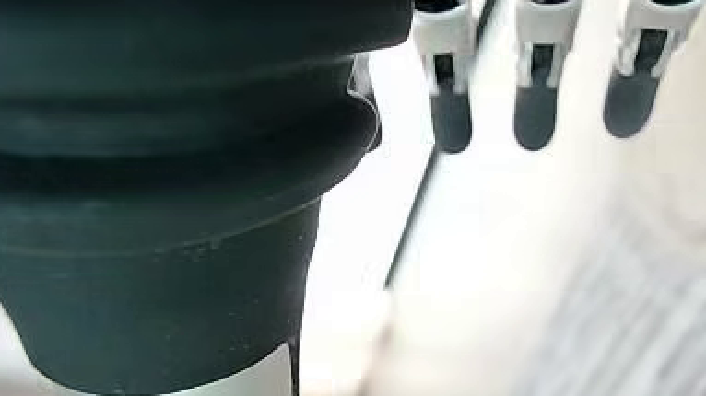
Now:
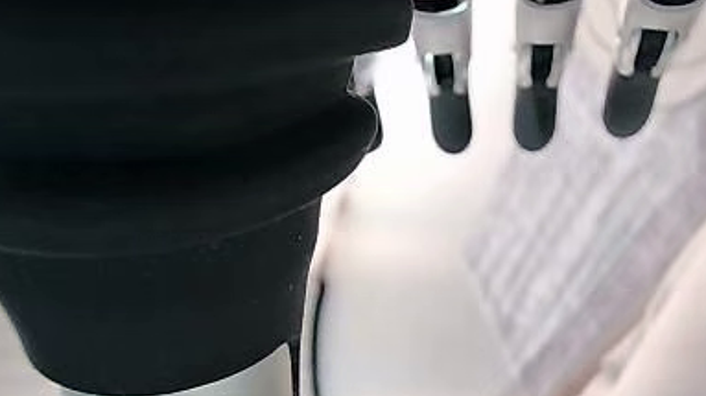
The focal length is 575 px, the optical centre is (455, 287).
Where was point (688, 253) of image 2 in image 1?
out of view
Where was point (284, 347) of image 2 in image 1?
on the gripper
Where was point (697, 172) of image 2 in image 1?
out of view
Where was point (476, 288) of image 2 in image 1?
out of view
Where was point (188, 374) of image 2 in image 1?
on the gripper
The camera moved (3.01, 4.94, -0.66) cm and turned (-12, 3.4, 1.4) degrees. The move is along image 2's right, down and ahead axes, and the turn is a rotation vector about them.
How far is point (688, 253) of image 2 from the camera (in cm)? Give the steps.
Match in image 1: out of view, so can't triangulate
Estimated depth ≈ 50.7 cm
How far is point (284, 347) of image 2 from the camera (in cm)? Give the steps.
Match in image 1: it moves with the camera, so can't triangulate
Estimated depth ≈ 7.4 cm
